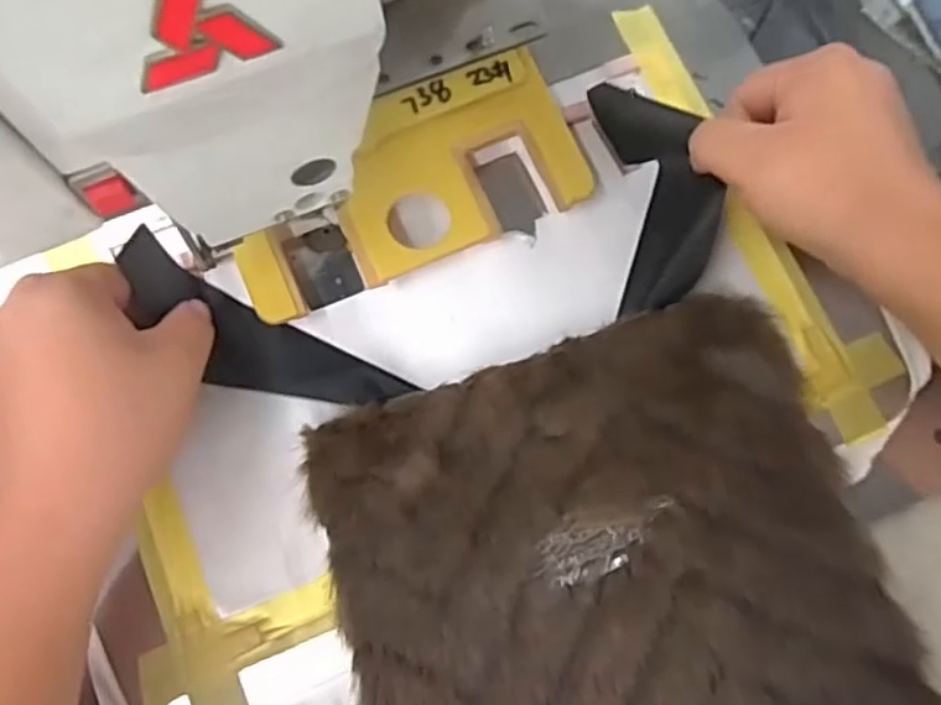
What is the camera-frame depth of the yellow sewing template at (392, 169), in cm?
39.1
